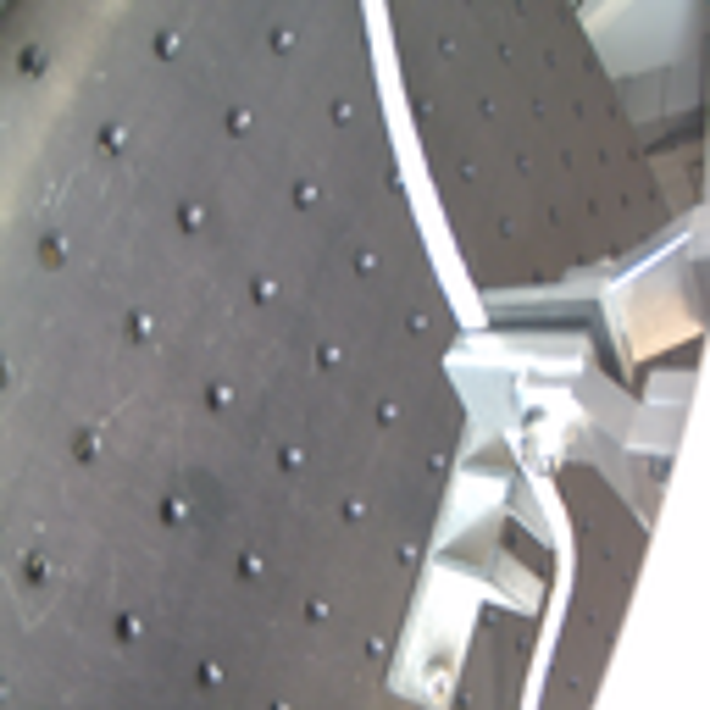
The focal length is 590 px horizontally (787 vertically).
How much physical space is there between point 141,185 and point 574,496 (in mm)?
197

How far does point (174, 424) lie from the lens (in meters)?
0.14

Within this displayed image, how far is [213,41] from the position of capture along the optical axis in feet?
0.48

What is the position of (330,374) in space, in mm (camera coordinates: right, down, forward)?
(-6, 3, 166)

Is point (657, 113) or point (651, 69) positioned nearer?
point (657, 113)

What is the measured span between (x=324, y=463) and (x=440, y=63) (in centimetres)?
11.2

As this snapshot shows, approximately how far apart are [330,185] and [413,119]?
41mm

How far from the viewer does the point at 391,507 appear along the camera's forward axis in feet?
0.58

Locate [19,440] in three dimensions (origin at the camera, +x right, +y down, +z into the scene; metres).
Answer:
(-0.073, 0.013, 0.117)

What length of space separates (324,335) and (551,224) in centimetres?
12.0

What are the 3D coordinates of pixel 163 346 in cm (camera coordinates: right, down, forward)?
(-4.5, -0.2, 13.8)

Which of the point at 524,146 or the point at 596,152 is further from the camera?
the point at 596,152

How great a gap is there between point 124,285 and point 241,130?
4.5cm

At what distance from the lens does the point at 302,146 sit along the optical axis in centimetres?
16.2

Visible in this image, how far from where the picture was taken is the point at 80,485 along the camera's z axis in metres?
0.12

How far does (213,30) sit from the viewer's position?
0.479 feet

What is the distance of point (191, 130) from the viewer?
0.14 m

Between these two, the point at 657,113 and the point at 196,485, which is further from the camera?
the point at 657,113

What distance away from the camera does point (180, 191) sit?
141 millimetres

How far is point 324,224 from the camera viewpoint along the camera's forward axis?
16.6 cm

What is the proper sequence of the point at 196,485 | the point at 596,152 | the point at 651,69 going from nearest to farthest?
the point at 196,485, the point at 596,152, the point at 651,69

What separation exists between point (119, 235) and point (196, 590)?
6.8cm

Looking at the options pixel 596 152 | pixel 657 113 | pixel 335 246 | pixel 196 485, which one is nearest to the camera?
pixel 196 485
